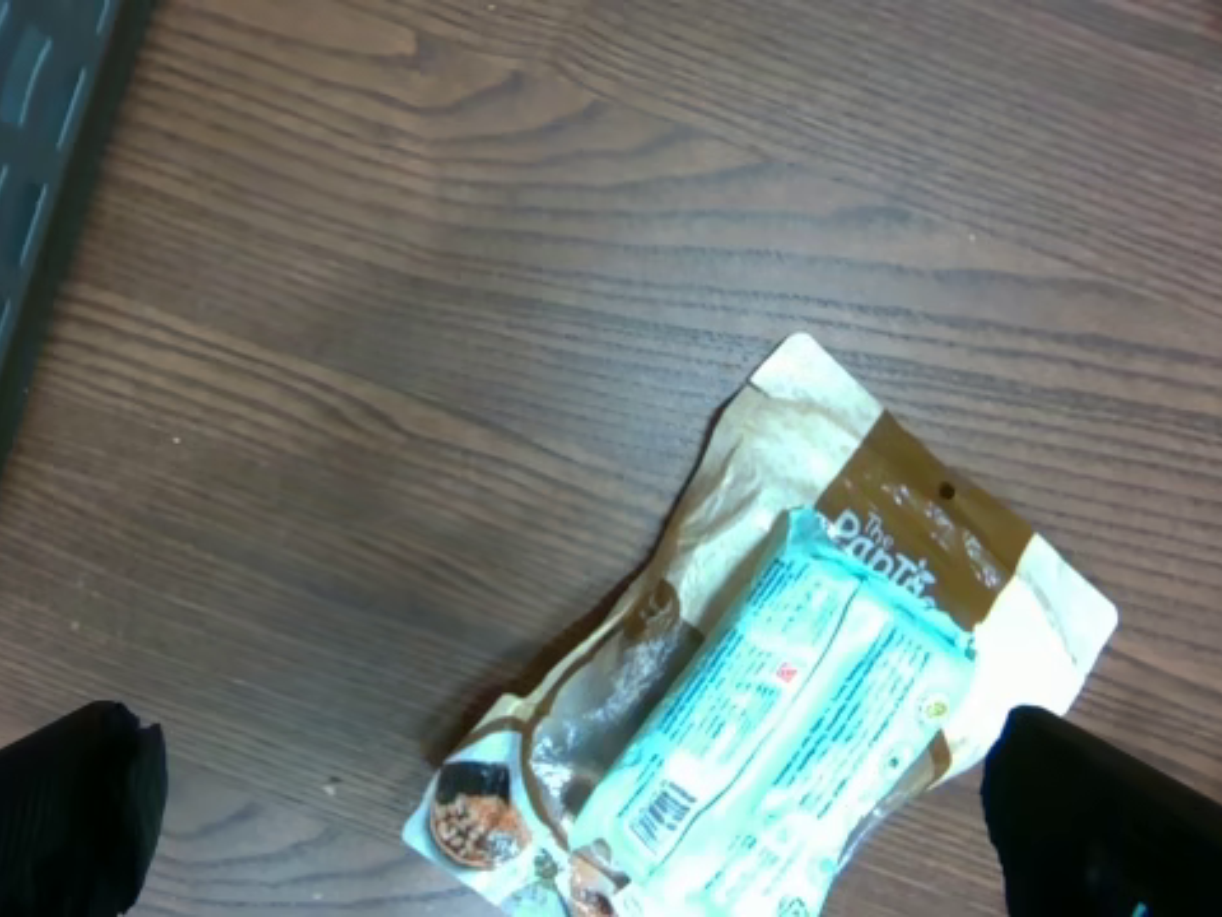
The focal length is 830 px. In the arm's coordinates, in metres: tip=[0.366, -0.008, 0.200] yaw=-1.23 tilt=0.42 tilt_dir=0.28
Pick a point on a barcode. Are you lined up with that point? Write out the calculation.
Barcode: at (663, 816)
Where the gripper would land: (526, 532)
Gap right in the picture ≈ 0.043 m
Gap up in the picture ≈ -0.081 m
Picture right, in the arm's axes = (cos(yaw), sin(yaw)) = (cos(-1.23), sin(-1.23)) = (0.334, -0.942)
Picture up, in the arm's axes = (-sin(yaw), cos(yaw)) = (0.942, 0.334)
Move = gap right × picture right + gap up × picture up = 0.043 × (0.334, -0.942) + (-0.081) × (0.942, 0.334) = (-0.062, -0.068) m
Goal = tip + move = (0.366, -0.008) + (-0.062, -0.068) = (0.304, -0.076) m
Length of the move = √((-0.062)² + (-0.068)²) = 0.092 m
Lined up (within 0.02 m)? 0.092 ≥ 0.02, so no
